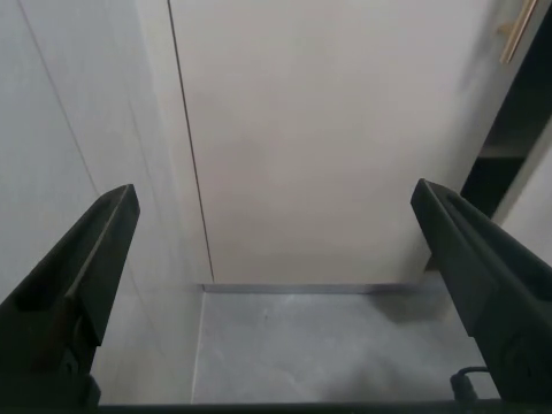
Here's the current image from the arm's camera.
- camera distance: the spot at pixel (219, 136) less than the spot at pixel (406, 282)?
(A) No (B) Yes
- (B)
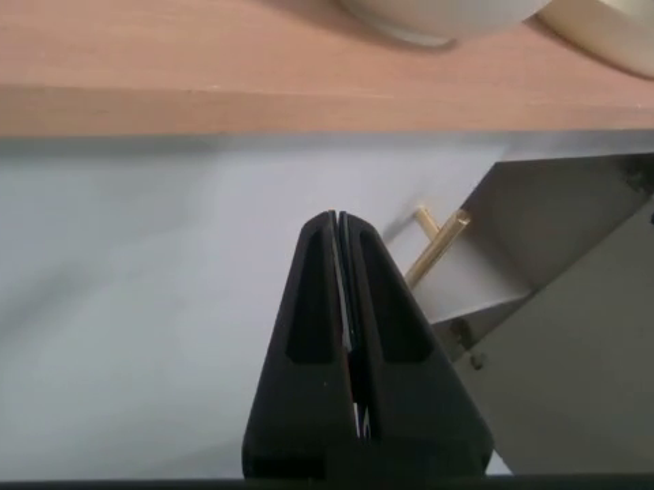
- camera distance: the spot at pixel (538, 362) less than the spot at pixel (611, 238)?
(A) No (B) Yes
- (A)
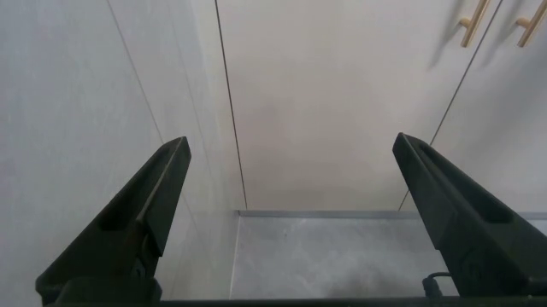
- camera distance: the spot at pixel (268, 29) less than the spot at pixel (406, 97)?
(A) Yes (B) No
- (A)
